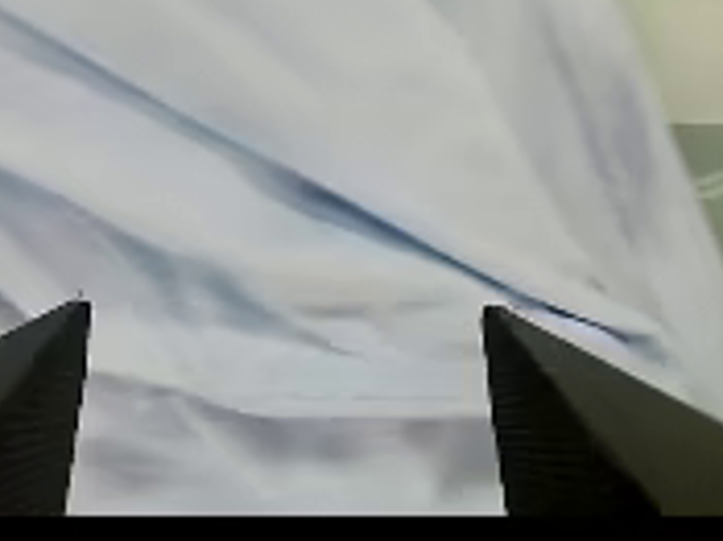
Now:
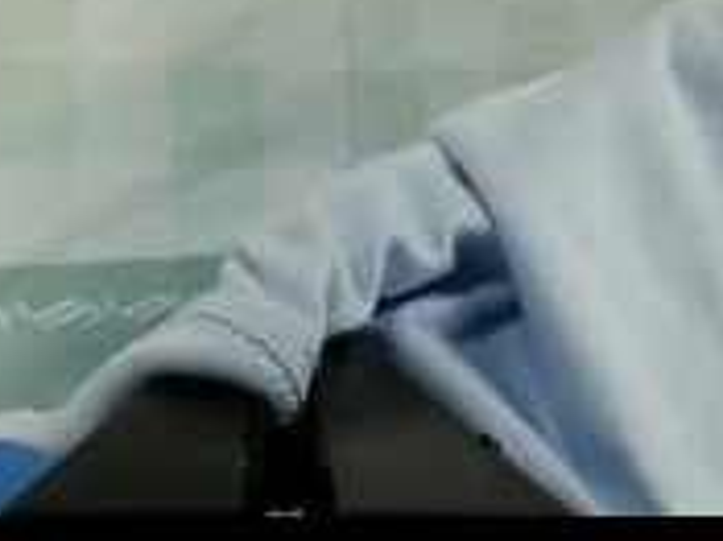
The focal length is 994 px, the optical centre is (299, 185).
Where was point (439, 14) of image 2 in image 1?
out of view
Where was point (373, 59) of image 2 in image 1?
out of view
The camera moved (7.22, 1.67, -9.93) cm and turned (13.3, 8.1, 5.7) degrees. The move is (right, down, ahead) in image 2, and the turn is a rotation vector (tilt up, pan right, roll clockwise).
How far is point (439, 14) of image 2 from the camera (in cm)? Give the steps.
Match in image 1: out of view, so can't triangulate
Depth by eye ≈ 44.8 cm
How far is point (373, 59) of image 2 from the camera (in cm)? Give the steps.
Match in image 1: out of view, so can't triangulate
Depth by eye ≈ 43.7 cm
